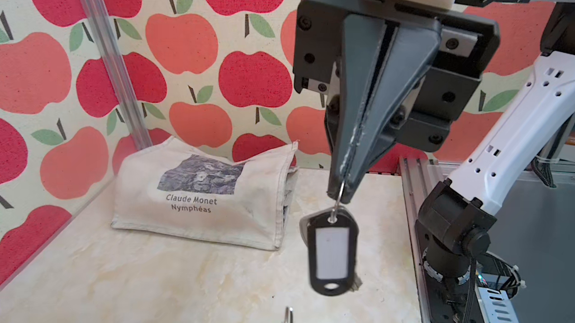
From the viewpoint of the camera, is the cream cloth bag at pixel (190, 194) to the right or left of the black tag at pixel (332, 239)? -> Left.
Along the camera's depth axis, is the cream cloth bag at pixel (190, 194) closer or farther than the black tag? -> Farther.
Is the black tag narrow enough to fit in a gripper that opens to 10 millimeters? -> No.
